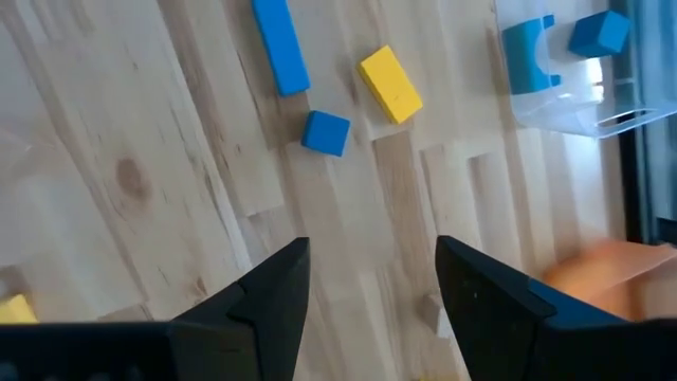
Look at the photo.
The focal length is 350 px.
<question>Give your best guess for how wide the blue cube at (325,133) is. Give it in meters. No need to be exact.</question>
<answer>0.04</answer>
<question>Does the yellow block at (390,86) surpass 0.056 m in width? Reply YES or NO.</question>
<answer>NO</answer>
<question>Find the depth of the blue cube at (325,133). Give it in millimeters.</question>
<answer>272</answer>
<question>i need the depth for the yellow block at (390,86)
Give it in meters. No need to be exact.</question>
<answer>0.29</answer>
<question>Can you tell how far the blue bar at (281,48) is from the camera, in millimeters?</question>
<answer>265</answer>
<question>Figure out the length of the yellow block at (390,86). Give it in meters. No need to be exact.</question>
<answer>0.06</answer>
